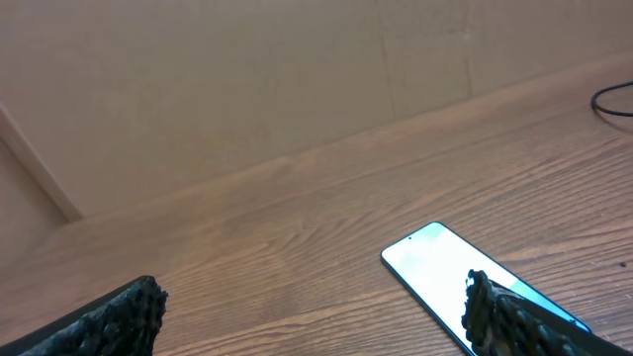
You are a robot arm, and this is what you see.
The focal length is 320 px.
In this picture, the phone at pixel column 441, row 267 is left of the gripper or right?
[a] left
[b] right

b

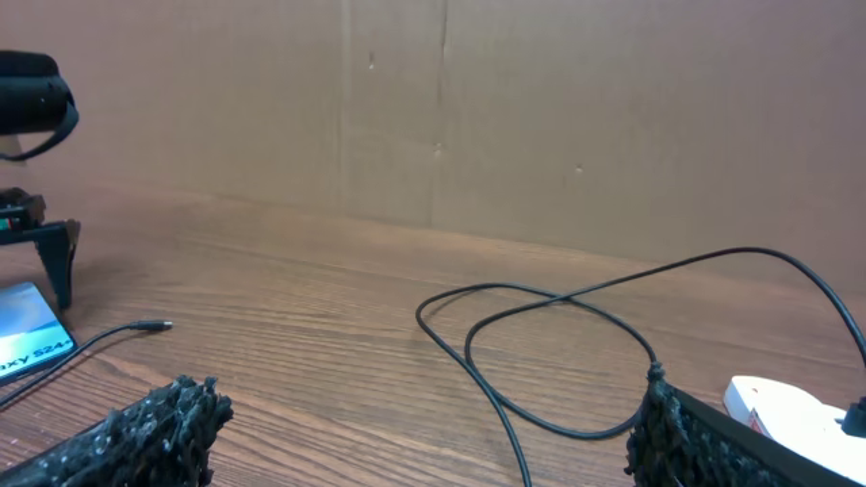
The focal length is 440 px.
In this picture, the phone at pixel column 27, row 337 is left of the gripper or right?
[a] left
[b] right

a

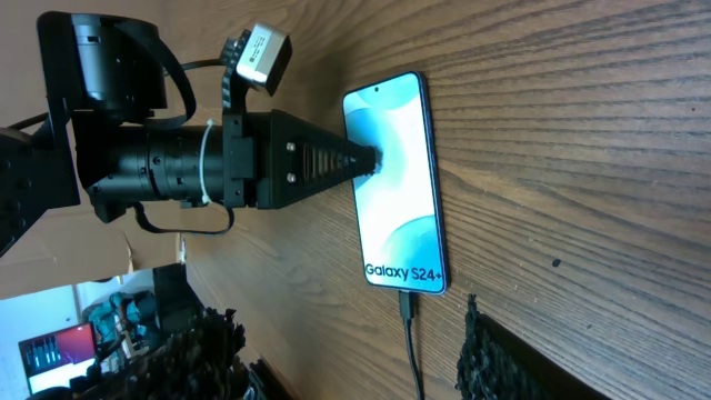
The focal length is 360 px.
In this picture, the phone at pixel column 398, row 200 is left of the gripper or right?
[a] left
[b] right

b

